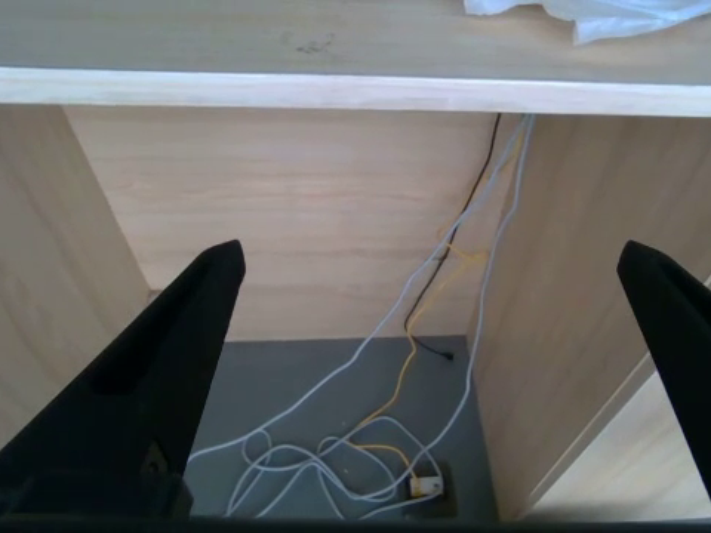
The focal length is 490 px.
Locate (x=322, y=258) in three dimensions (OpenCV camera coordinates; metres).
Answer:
(-0.064, -0.015, 1.017)

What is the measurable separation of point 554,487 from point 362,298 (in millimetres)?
552

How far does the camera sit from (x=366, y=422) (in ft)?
3.532

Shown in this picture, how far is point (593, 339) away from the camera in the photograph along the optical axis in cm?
58.8

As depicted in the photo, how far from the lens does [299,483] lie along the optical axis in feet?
3.331

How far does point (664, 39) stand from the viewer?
0.879 feet

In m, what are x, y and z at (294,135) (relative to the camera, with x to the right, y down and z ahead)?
(-0.096, -0.210, 0.812)

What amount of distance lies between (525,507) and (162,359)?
895mm

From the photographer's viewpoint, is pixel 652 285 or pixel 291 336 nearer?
pixel 652 285

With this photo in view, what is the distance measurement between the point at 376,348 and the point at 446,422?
240 millimetres

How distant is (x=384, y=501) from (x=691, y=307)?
1.001 meters

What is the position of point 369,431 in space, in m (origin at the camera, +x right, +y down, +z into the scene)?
(0.034, 0.360, 1.068)

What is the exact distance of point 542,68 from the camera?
23.3cm

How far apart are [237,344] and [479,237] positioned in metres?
0.648

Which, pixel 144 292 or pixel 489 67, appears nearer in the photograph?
pixel 489 67

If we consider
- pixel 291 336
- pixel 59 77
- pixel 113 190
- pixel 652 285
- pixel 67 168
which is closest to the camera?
pixel 652 285

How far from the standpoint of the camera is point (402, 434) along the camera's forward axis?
1.060 m

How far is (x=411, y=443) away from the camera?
104.8 centimetres

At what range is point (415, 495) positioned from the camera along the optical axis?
3.227 feet

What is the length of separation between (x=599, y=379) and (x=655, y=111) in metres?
0.430

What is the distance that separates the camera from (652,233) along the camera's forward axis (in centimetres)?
46.9

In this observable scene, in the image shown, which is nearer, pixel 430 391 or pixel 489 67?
pixel 489 67

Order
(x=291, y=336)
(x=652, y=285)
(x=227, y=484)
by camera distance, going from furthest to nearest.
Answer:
(x=291, y=336) > (x=227, y=484) > (x=652, y=285)
